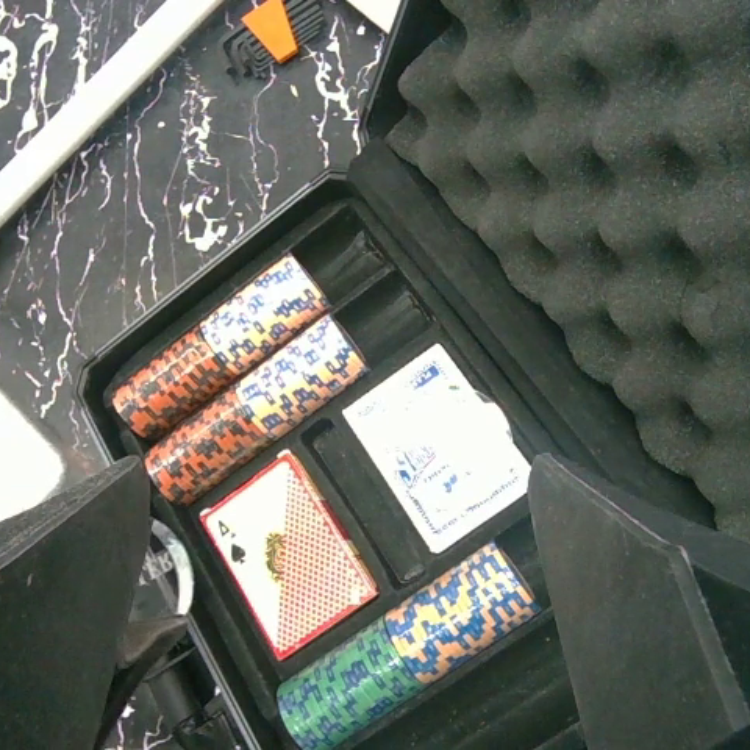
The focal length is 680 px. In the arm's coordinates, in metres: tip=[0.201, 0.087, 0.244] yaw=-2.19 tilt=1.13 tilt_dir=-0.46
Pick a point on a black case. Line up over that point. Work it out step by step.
Black case: at (405, 269)
Where the gripper would land: (471, 508)
Gap right in the picture ≈ -0.027 m
Gap up in the picture ≈ 0.126 m
Picture right, in the arm's axes = (cos(yaw), sin(yaw)) = (cos(-2.19), sin(-2.19)) = (-0.580, -0.814)
Picture up, in the arm's axes = (-sin(yaw), cos(yaw)) = (0.814, -0.580)
Move = gap right × picture right + gap up × picture up = -0.027 × (-0.580, -0.814) + 0.126 × (0.814, -0.580) = (0.118, -0.051) m
Target = tip + move = (0.201, 0.087) + (0.118, -0.051) = (0.319, 0.036) m
Distance to move = √(0.118² + (-0.051)²) = 0.129 m
Lined up before moving (within 0.02 m)? 0.129 ≥ 0.02, so no
